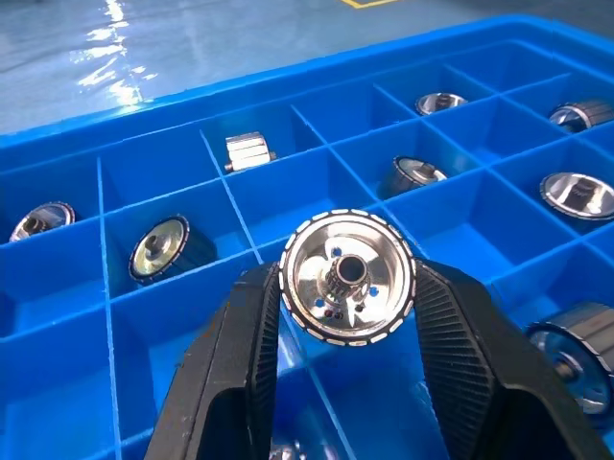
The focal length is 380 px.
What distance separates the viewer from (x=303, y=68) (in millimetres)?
219

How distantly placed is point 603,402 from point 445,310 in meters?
0.08

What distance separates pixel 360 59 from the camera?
226mm

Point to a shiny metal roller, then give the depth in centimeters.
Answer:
(345, 275), 9.1 centimeters

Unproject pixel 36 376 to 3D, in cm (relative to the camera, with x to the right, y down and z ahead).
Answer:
(-10.3, 5.7, 14.5)

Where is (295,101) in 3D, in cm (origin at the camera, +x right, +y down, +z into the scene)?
(-0.4, -7.7, 22.3)

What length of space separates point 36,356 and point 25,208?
0.09 m

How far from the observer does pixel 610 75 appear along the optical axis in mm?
209

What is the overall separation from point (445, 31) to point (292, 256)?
0.22 m

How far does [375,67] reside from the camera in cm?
23.2

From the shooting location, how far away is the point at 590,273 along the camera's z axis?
5.55 inches

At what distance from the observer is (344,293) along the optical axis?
9.3 centimetres

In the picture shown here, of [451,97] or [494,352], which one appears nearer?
[494,352]

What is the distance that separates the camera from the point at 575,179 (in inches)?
7.09

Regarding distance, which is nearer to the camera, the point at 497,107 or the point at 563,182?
the point at 563,182

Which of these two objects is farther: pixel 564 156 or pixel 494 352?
pixel 564 156

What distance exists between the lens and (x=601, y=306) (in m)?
0.13

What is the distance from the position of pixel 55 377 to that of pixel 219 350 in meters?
0.12
